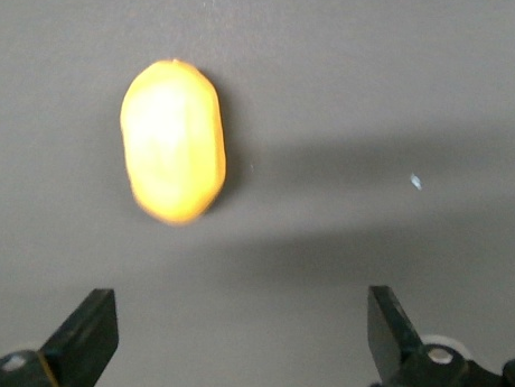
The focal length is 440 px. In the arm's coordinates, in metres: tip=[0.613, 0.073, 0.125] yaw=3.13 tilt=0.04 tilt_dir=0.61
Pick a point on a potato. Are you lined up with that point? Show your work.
Potato: at (171, 129)
Spot straight below the gripper: (261, 224)
Offset right in the image: about -0.045 m
Offset up in the image: about 0.066 m
Image right, in the arm's axes = (cos(yaw), sin(yaw)) = (cos(3.13), sin(3.13)) = (-1.000, 0.012)
Image up, in the arm's axes = (-sin(yaw), cos(yaw)) = (-0.012, -1.000)
Move = offset right * image right + offset up * image up = -0.045 * (-1.000, 0.012) + 0.066 * (-0.012, -1.000) = (0.044, -0.067) m
Target = tip + move = (0.613, 0.073) + (0.044, -0.067) = (0.657, 0.006) m
Length of the move = sqrt(0.044^2 + (-0.067)^2) = 0.080 m
Lined up (within 0.02 m)? 0.080 >= 0.02, so no
